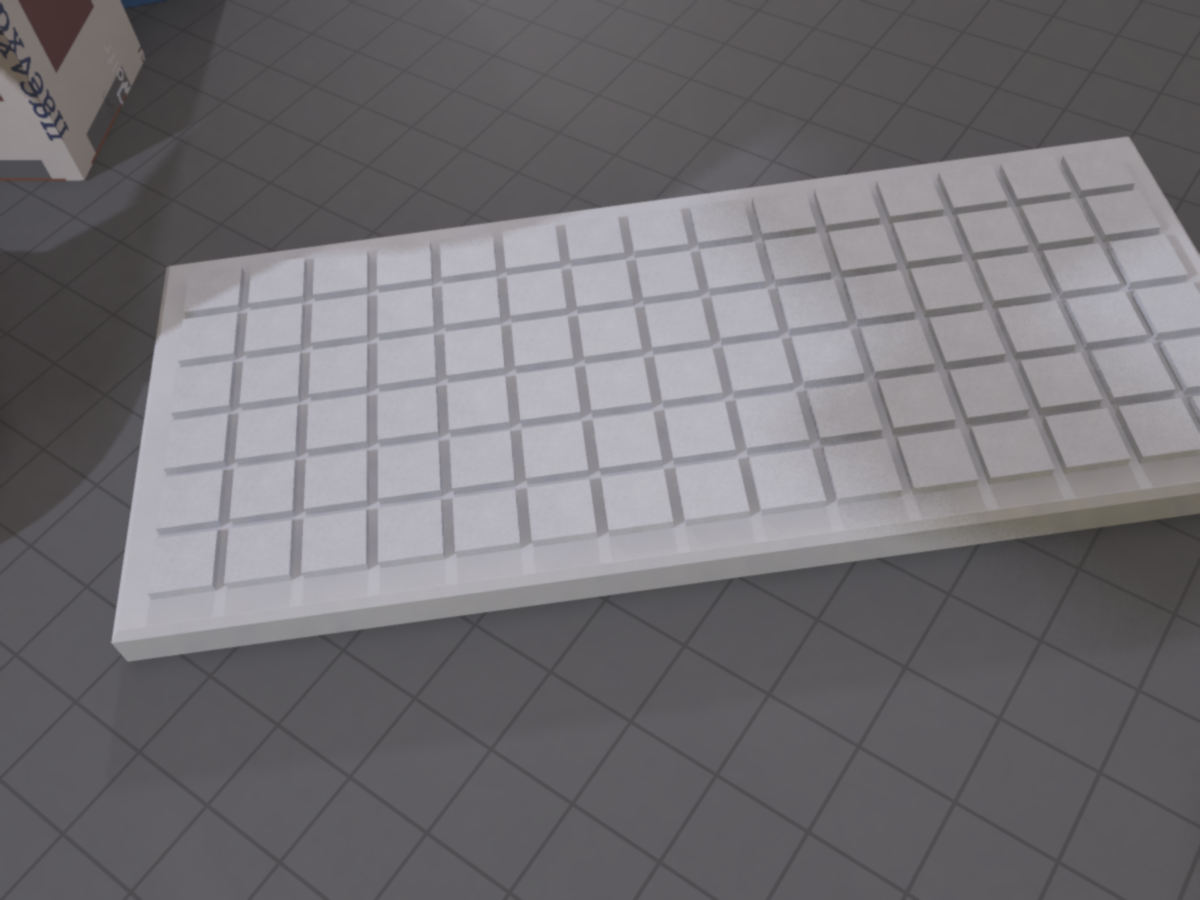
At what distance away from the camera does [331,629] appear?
29.5 cm

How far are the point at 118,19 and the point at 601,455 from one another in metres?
0.268

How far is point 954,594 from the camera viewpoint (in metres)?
0.292

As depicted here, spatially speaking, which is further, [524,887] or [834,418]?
[834,418]

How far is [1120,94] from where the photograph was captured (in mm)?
399

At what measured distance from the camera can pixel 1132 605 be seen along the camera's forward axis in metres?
0.287

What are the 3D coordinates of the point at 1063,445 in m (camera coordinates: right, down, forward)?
(0.116, -0.001, 0.296)

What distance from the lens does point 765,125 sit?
15.85 inches

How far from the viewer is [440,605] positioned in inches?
11.49

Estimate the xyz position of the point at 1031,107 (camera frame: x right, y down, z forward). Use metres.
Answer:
(0.145, -0.115, 0.398)

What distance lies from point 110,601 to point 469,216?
163 mm

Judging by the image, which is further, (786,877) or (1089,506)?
(1089,506)

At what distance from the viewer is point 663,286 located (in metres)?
0.338

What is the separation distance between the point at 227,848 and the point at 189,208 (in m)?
0.223

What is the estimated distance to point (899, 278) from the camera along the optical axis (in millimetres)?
333

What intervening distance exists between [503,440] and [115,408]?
0.124 meters

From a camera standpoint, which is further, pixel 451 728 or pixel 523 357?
pixel 523 357
